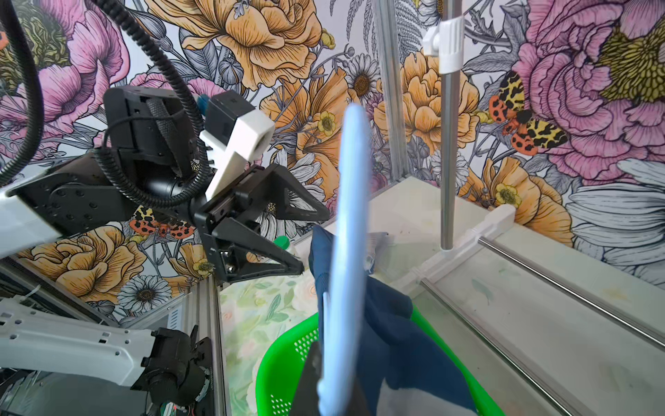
which one is more distant point column 369, row 67 or point column 492, row 319

It's point column 369, row 67.

From this vantage point, how far off is point column 51, row 28, in meters?

Looks like 0.393 m.

Find which of point column 129, row 297 and point column 231, row 251 lies farther from the camera.

The farther one is point column 129, row 297.

